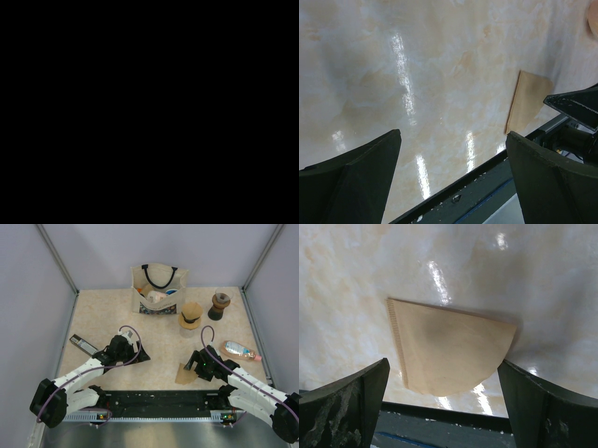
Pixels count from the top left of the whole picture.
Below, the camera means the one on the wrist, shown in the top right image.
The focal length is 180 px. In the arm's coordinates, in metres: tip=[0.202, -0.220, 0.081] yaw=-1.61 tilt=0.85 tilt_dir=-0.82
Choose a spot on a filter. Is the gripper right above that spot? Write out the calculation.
Filter: pixel (528, 100)
Going straight down, the gripper lands at: (413, 115)
Offset right in the picture ≈ 0.231 m
Offset up in the picture ≈ -0.018 m, after correcting for the viewing angle (in raw pixels, the point is above the landing spot)
Picture right, in the arm's axes = (cos(yaw), sin(yaw)) = (cos(-1.61), sin(-1.61)) = (-0.039, -0.999)
Picture up, in the arm's axes = (-sin(yaw), cos(yaw)) = (0.999, -0.039)
Move = offset right × picture right + offset up × picture up = 0.231 × (-0.039, -0.999) + (-0.018) × (0.999, -0.039) = (-0.027, -0.230) m
Goal = tip + move = (0.202, -0.220) + (-0.027, -0.230) = (0.175, -0.450) m
Distance to move = √((-0.027)² + (-0.230)²) = 0.232 m
Lined up (within 0.02 m)? 0.232 ≥ 0.02, so no
